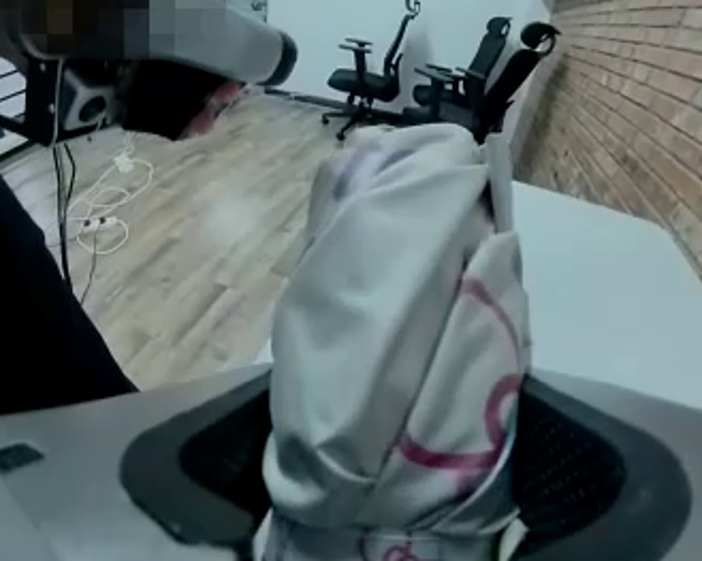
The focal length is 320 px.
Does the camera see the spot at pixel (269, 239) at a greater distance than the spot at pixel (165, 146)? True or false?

False

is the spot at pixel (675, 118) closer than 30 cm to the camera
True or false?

False

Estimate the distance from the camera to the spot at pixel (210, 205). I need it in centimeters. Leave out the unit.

151

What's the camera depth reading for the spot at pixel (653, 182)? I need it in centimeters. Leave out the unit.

51

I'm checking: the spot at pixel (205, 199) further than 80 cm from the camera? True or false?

True

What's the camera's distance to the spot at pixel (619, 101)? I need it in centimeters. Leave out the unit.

66

